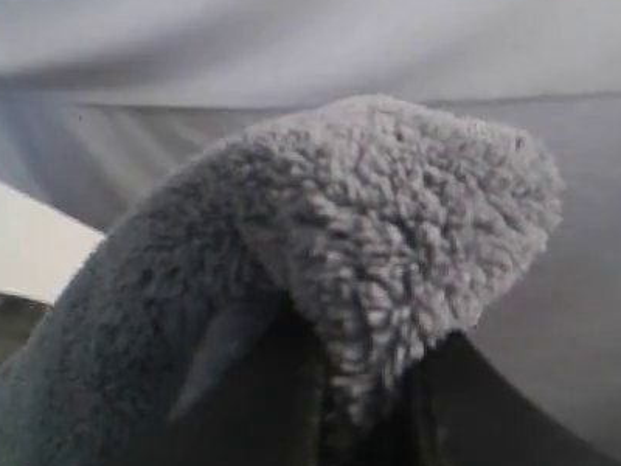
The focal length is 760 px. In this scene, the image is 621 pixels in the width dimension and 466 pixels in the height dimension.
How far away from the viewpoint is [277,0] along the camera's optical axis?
1.052m

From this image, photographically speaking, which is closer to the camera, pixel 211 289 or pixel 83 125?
pixel 211 289

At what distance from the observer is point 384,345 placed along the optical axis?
0.093 metres

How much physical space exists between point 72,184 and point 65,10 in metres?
0.320

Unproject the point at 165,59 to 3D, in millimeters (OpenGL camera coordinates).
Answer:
(-223, 266, -1171)

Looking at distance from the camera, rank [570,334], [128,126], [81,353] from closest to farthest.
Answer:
1. [81,353]
2. [570,334]
3. [128,126]

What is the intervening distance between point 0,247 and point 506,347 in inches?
30.58

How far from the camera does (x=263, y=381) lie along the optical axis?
3.38 inches

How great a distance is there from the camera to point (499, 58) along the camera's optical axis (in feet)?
3.193

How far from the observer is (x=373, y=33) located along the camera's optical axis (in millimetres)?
1025

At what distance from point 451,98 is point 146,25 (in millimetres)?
475

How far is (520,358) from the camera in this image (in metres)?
1.158

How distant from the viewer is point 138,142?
50.27 inches

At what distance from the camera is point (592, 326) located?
1.088 m

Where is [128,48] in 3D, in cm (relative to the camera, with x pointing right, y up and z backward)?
(-28.2, 28.5, -118.1)

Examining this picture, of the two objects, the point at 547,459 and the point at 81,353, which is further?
the point at 81,353

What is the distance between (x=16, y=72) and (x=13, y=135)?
138mm

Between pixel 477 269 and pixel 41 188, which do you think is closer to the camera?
pixel 477 269

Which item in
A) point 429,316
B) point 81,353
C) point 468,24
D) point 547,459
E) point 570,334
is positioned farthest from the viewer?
point 570,334

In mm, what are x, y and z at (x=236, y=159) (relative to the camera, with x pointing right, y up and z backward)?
(-11, 11, -110)

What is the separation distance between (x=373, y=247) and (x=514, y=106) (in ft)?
3.122

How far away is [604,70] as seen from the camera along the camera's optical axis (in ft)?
3.045
